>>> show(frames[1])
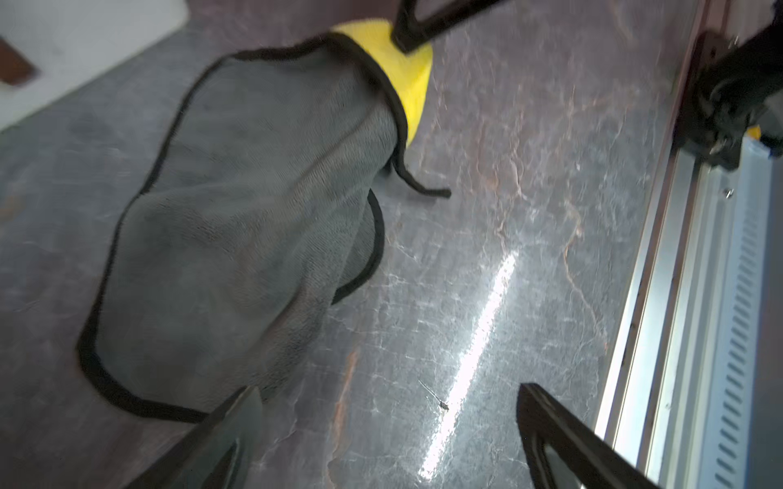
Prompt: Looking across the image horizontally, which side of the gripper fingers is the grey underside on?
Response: left

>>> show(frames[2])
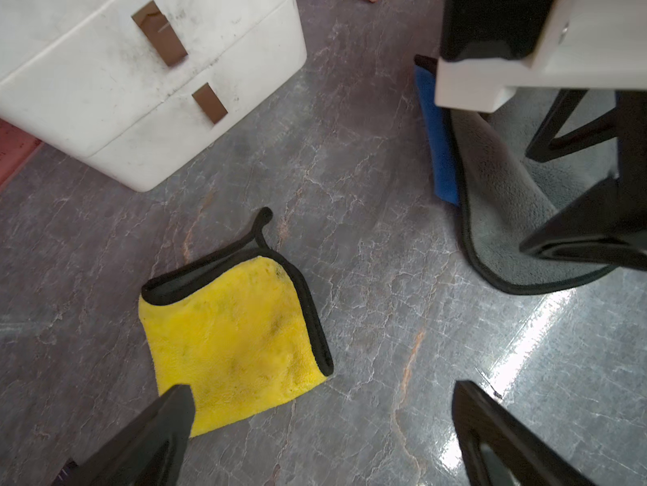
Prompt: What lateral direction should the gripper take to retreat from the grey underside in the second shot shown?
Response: left

